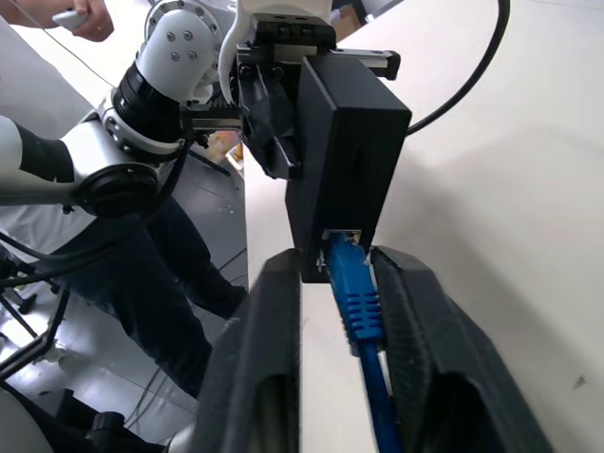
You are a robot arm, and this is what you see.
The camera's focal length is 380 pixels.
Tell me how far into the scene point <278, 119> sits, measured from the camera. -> 11.8 cm
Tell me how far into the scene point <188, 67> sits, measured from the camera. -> 23.7 cm
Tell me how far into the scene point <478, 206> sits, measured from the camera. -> 24.8 cm
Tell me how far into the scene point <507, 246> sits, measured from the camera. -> 21.7 cm
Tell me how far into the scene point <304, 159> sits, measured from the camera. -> 10.8 cm
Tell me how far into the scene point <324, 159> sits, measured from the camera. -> 9.2 cm
